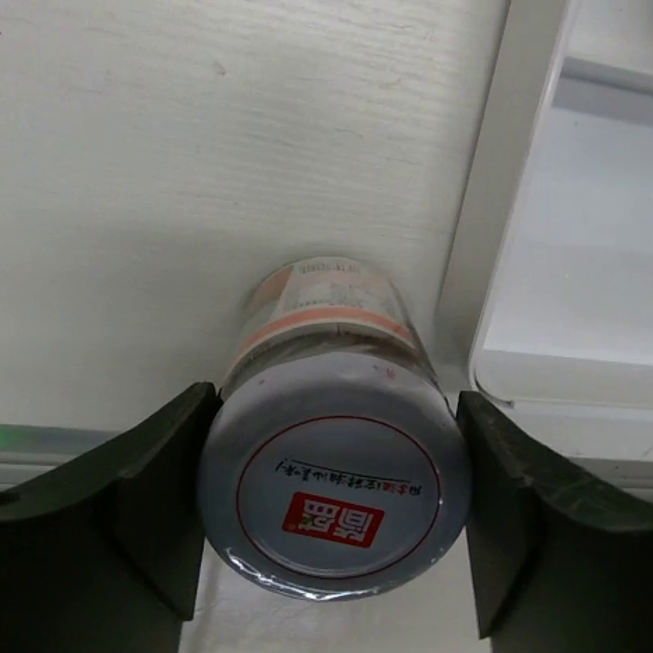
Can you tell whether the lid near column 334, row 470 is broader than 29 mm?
Yes.

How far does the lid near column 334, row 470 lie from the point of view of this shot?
Somewhere near 116 mm.

